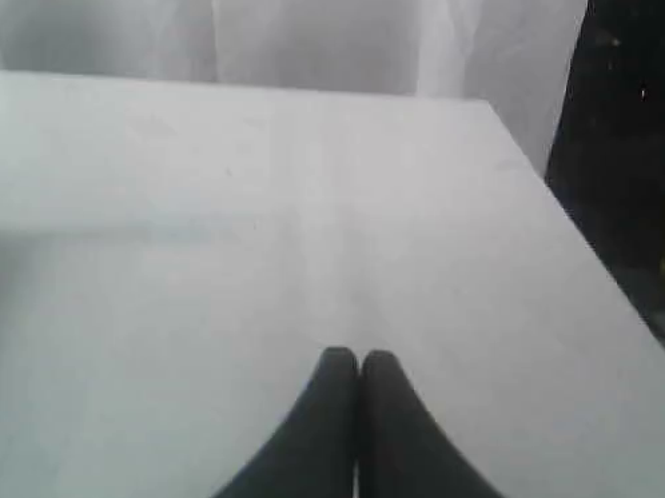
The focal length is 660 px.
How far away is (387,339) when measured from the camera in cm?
38.6

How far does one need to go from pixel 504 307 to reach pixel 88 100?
1.527 feet

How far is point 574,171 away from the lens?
1985 millimetres

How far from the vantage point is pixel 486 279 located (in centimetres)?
44.4

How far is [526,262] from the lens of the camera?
1.524ft

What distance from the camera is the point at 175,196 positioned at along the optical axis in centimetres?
51.0

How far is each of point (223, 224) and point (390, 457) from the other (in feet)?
1.344

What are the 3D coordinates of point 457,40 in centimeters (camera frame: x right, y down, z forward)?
(15.1, -25.2, 78.4)

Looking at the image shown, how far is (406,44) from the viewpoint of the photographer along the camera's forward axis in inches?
30.68

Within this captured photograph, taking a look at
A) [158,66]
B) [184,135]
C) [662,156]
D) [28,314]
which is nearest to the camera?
[28,314]

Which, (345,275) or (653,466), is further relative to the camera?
(345,275)

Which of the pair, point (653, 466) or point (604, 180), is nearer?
point (653, 466)

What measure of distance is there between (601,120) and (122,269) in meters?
1.934

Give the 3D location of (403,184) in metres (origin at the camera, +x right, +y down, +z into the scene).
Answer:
(0.061, -0.054, 0.554)

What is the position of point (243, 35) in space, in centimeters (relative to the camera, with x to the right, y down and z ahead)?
(-10.2, -24.6, 75.3)

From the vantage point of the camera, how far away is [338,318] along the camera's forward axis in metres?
0.400

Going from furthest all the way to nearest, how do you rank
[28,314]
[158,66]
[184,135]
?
[158,66]
[184,135]
[28,314]

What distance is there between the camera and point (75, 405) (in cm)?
33.4

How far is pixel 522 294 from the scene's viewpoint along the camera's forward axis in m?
0.432

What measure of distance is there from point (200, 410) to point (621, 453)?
208 mm

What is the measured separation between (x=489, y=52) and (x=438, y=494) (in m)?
0.791

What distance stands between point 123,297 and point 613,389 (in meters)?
0.287

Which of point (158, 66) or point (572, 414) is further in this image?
point (158, 66)
